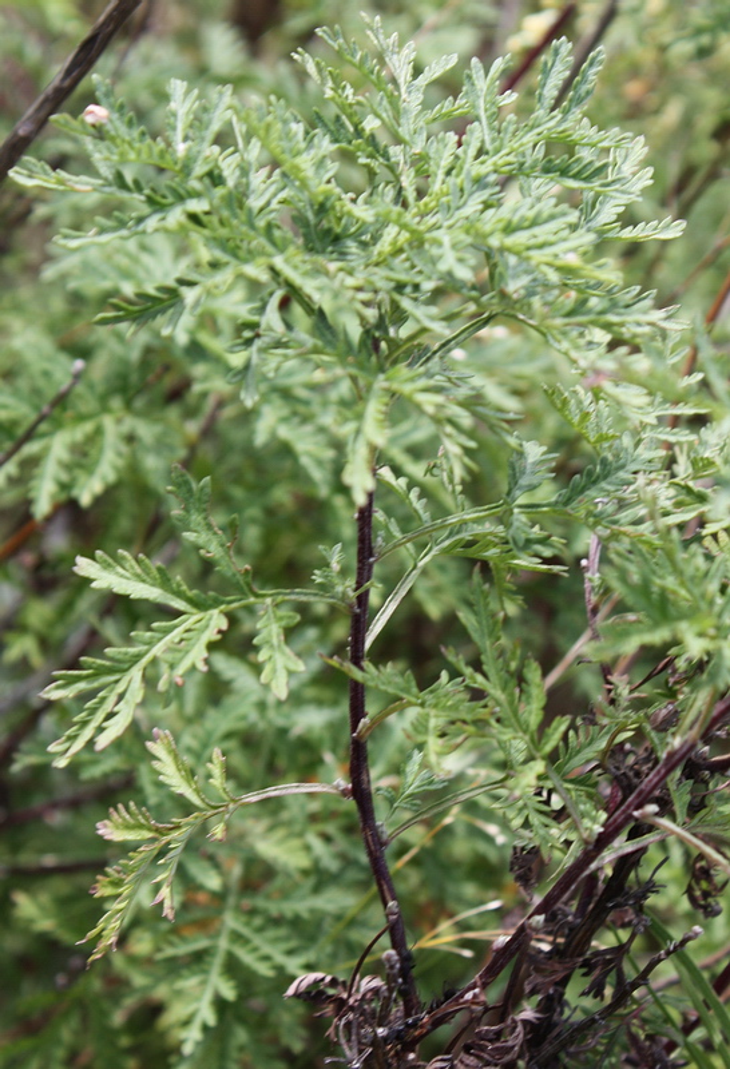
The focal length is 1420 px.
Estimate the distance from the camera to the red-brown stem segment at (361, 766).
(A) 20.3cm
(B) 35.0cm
(B)
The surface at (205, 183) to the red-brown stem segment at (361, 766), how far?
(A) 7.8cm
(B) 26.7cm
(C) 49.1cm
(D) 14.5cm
(D)
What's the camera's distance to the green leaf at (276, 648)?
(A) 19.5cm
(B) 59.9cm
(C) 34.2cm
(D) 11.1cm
(C)
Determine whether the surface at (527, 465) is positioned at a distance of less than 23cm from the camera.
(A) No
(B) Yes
(A)
